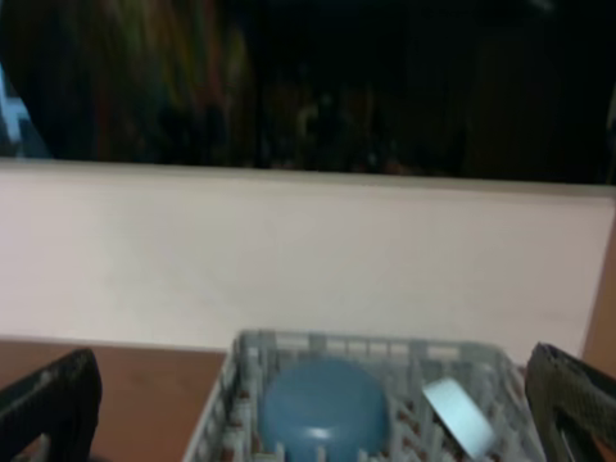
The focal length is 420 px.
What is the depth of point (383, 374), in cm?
77.3
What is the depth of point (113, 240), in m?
0.83
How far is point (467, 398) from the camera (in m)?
0.59
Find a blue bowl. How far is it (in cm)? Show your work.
Pixel: (322, 410)
Opposite edges: (259, 410), (386, 410)
Span in pixels = 386 - 259 = 127 px
Actual span ≈ 18.3 cm
Depth = focal length × actual span / span in pixels = 420 × 18.3 / 127 = 60.5 cm
